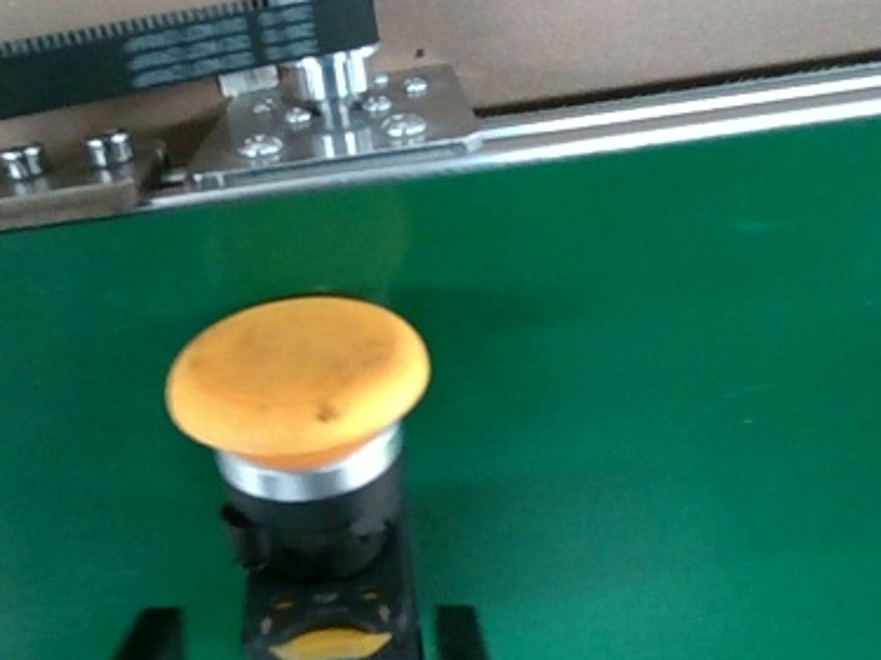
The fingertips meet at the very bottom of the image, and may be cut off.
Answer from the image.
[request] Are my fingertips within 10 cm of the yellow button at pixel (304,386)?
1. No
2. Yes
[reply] 2
